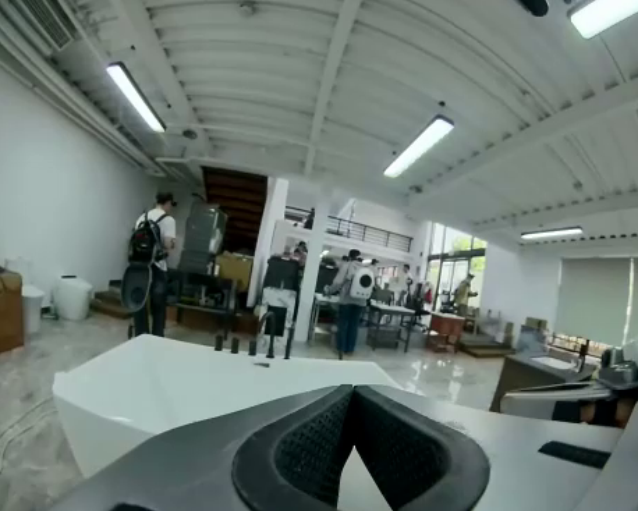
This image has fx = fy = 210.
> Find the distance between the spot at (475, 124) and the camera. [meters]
Roughly 1.656 meters
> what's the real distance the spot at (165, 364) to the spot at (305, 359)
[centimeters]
Roughly 77.5 centimeters
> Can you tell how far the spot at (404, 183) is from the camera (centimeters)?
Roughly 332.7 centimeters
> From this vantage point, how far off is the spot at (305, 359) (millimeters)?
Roughly 1207 millimeters
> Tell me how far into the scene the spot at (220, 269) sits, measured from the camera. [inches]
Roughly 125.5 inches
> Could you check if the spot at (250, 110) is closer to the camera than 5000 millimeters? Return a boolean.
True
